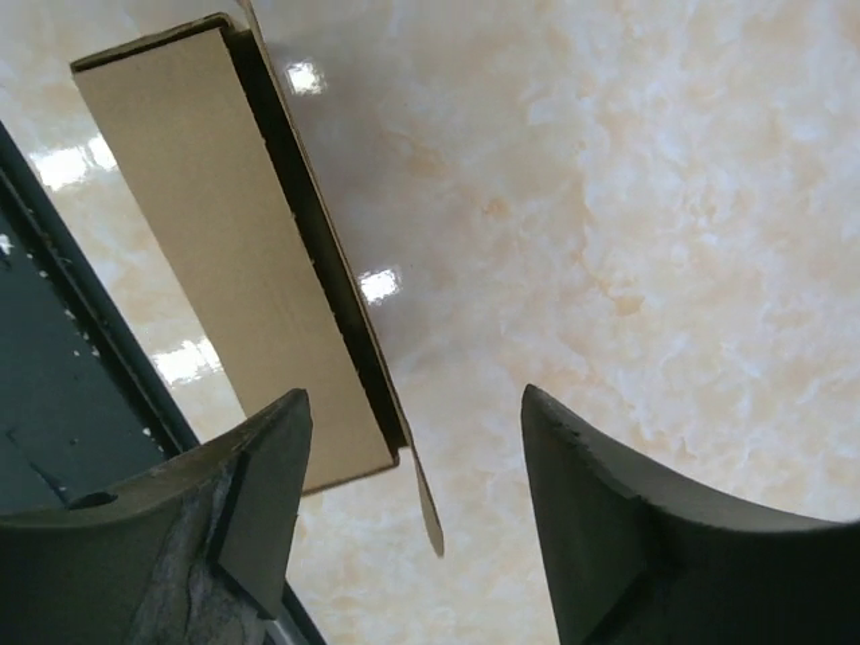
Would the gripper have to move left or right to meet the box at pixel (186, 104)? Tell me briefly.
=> Left, as far as I can tell.
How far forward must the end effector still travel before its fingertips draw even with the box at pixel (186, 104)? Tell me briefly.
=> Approximately 7.7 centimeters.
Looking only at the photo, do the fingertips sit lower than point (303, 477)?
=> No.
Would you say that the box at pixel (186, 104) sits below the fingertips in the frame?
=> No.
